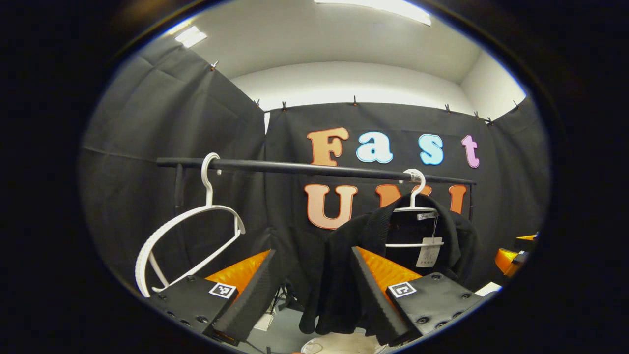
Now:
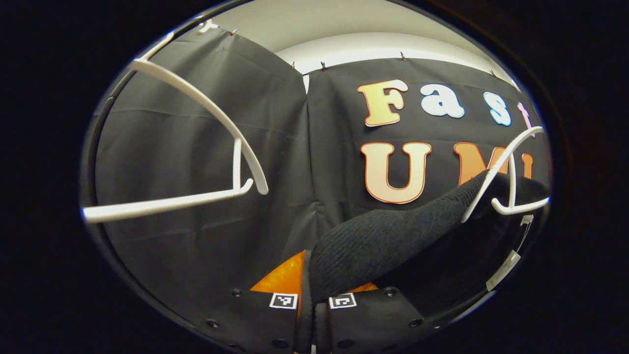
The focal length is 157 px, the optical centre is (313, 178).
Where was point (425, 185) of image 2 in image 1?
[351, 216]
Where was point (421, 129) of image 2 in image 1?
[352, 174]
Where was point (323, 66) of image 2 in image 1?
[284, 105]
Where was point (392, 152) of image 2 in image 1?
[328, 192]
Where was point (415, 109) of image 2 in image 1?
[350, 157]
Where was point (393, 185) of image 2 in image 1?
[328, 216]
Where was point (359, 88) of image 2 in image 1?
[309, 135]
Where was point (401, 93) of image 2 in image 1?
[342, 141]
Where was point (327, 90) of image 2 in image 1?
[283, 133]
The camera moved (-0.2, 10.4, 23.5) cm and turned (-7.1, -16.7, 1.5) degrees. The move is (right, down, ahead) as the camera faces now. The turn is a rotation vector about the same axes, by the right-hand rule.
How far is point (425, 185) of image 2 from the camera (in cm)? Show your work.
In image 1: (351, 216)
Lens distortion: too large to triangulate
Depth by eye ≈ 55.0 cm
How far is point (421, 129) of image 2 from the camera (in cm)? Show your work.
In image 1: (352, 174)
Lens distortion: too large to triangulate
Depth by eye ≈ 54.9 cm
